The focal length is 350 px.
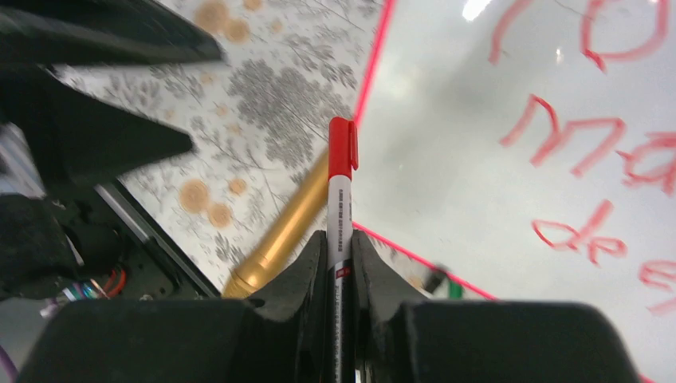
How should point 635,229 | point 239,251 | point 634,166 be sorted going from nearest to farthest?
point 634,166 < point 635,229 < point 239,251

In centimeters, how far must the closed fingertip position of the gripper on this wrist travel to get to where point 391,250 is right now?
21.0

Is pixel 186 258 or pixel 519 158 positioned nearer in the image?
pixel 519 158

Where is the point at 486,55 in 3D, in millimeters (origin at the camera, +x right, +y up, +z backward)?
(85, 82, -200)

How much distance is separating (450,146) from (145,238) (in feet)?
1.179

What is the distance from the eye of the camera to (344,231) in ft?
0.436

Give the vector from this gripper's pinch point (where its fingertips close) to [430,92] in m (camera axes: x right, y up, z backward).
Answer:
(0.060, 0.087, -0.079)

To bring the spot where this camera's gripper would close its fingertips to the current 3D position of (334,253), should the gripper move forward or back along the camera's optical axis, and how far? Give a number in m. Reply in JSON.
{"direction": "back", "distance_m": 0.025}

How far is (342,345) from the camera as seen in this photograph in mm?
99

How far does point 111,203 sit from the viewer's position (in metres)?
0.417

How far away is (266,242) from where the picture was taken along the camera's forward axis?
1.138ft

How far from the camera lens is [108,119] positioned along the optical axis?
0.195 meters

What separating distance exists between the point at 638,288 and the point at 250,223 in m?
0.347

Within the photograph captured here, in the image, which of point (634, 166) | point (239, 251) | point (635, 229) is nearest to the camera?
point (634, 166)

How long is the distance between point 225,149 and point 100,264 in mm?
185

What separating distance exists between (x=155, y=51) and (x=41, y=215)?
0.275 meters

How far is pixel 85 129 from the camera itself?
0.187 meters

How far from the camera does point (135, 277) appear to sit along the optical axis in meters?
0.400

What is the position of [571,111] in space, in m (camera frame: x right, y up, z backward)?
(0.132, 0.048, -0.196)

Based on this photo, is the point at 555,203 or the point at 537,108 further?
the point at 555,203

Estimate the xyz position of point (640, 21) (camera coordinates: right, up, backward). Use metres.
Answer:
(0.142, 0.082, -0.162)

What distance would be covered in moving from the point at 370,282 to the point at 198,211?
0.358 meters

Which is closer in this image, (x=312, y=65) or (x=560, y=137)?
(x=560, y=137)

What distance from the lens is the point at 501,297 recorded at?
0.313 meters

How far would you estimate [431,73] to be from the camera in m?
0.221

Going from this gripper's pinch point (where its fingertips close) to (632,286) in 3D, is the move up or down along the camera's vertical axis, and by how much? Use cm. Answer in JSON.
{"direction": "down", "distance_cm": 4.7}

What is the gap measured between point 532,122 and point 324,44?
259 mm
